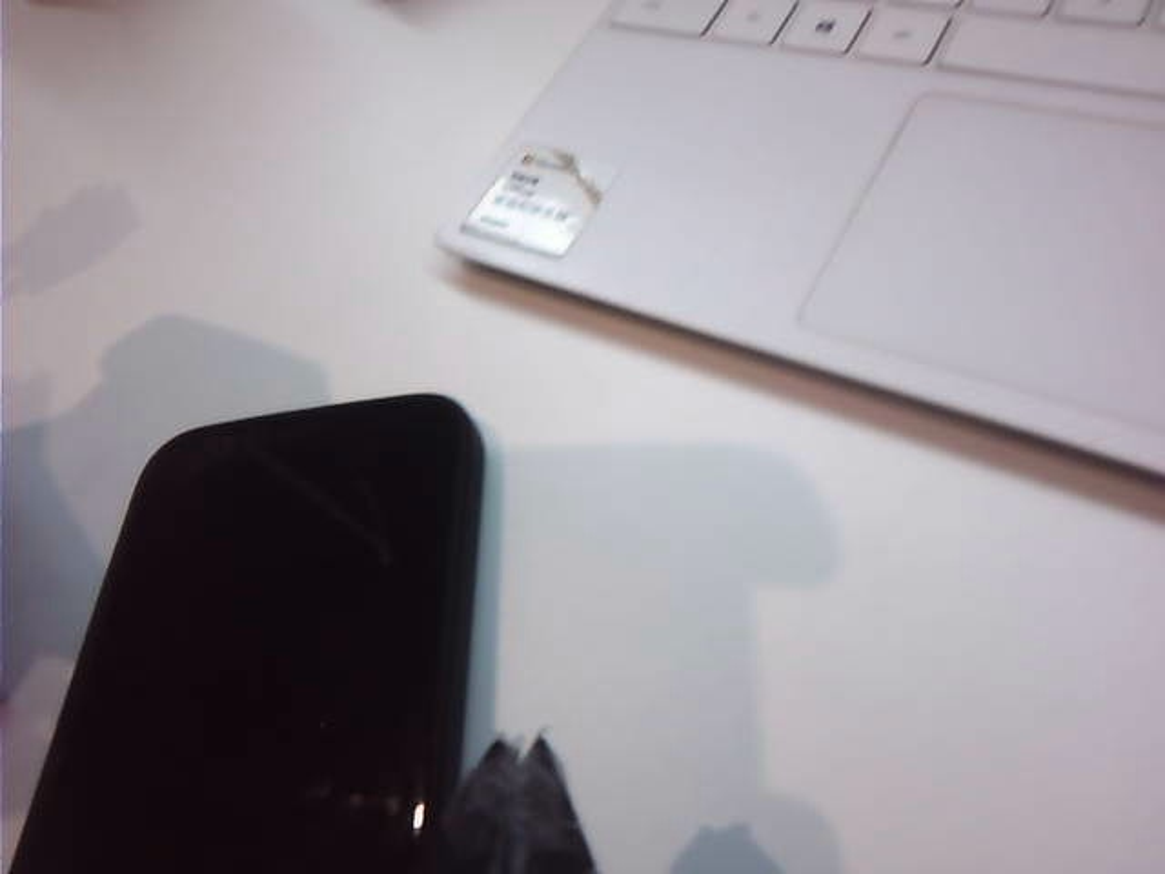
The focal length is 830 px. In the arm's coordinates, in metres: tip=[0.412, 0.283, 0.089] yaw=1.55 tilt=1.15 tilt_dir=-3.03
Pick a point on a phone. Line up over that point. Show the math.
Phone: at (261, 720)
Going straight down, the gripper lands at: (619, 821)
Error right in the picture ≈ -0.063 m
Error up in the picture ≈ 0.017 m
Picture right, in the arm's axes = (cos(yaw), sin(yaw)) = (cos(1.55), sin(1.55)) = (0.021, 1.000)
Picture up, in the arm's axes = (-sin(yaw), cos(yaw)) = (-1.000, 0.021)
Move = error right × picture right + error up × picture up = -0.063 × (0.021, 1.000) + 0.017 × (-1.000, 0.021) = (-0.018, -0.063) m
New position = tip + move = (0.412, 0.283) + (-0.018, -0.063) = (0.394, 0.220) m
Distance to move = √((-0.018)² + (-0.063)²) = 0.066 m
Lined up before the move (within 0.02 m)? 0.066 ≥ 0.02, so no
